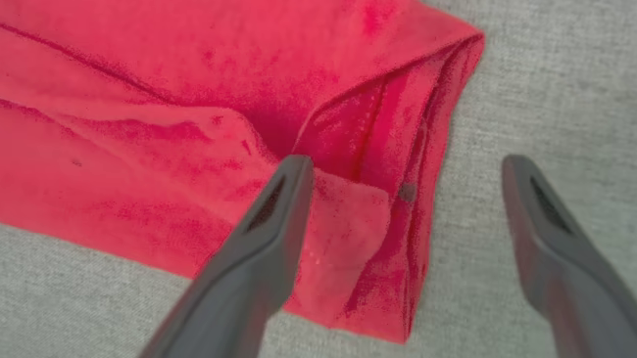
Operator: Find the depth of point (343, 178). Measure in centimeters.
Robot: ~15 cm
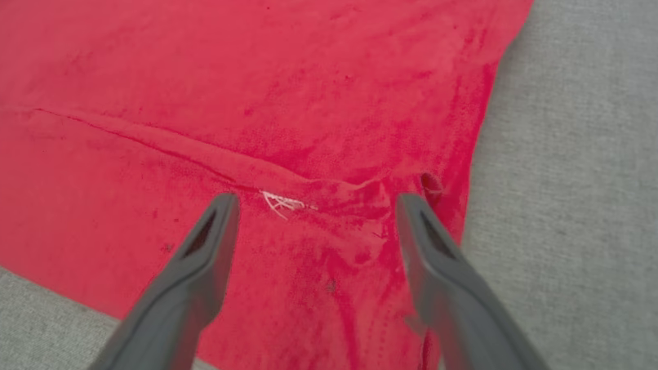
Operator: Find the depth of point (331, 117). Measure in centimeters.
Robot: ~19 cm
